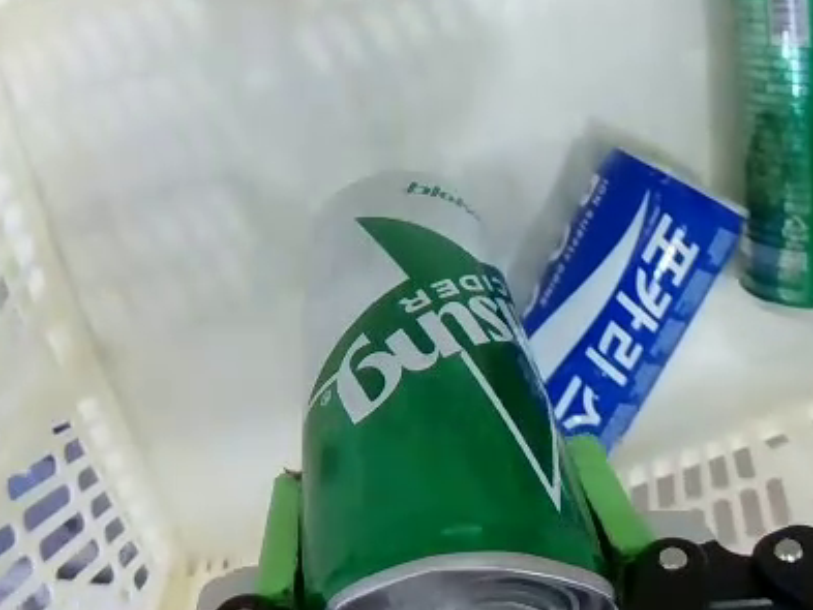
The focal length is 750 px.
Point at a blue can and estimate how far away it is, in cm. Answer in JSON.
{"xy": [640, 257], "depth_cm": 22.3}
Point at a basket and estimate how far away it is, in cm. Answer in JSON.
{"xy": [92, 9], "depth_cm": 22.3}
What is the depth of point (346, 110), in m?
0.243
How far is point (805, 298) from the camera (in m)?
0.231
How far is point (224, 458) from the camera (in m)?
0.286
